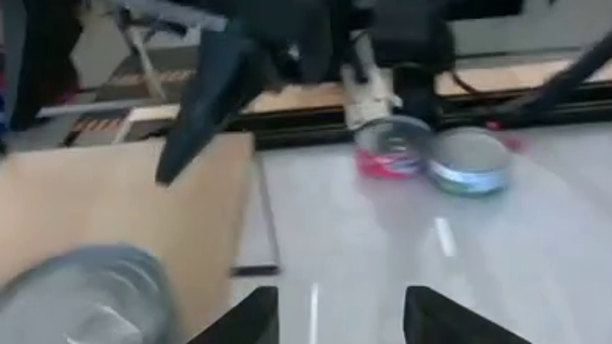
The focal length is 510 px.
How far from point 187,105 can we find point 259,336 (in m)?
0.17

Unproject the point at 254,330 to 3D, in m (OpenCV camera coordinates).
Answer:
(-0.008, 0.026, 0.080)

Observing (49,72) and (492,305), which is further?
(492,305)

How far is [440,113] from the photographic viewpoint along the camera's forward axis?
636 mm

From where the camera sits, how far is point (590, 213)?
0.49 metres

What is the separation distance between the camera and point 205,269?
0.27 meters

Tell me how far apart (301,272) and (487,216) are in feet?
0.64

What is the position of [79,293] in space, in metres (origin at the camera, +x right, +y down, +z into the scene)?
(-0.103, 0.055, 0.224)

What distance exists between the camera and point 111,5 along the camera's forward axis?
25.7 cm

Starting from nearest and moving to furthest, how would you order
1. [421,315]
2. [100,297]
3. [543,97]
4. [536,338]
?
[421,315] < [100,297] < [536,338] < [543,97]

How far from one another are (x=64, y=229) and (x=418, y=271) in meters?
0.29

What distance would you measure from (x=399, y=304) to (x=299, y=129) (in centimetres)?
30.1

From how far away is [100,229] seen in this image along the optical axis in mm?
309

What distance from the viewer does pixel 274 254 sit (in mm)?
490

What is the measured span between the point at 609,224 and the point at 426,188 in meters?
0.18

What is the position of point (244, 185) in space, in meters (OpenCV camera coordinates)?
(-0.040, 0.009, 0.336)

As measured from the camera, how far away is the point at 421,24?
54.0cm

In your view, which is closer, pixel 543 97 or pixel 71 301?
pixel 71 301

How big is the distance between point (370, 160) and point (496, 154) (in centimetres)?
13.3

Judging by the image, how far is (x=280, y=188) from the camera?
22.82 inches

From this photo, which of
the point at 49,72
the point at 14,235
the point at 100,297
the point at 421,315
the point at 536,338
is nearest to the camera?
the point at 421,315

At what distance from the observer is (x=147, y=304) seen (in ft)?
0.71

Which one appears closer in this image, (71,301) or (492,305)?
(71,301)
